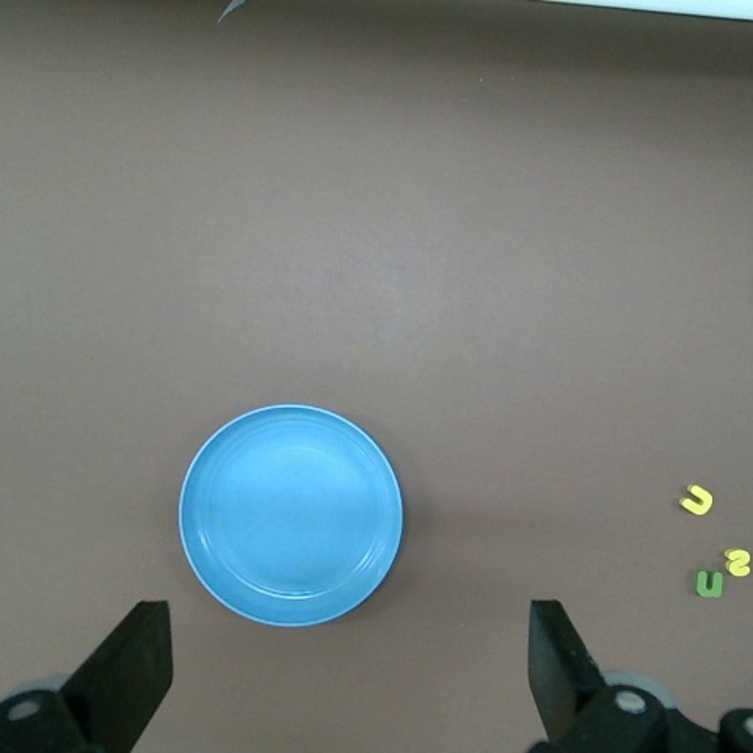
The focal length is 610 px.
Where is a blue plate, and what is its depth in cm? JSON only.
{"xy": [289, 498], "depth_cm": 55.6}
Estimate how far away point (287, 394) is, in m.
0.559
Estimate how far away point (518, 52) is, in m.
0.555
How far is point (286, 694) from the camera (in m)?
0.564
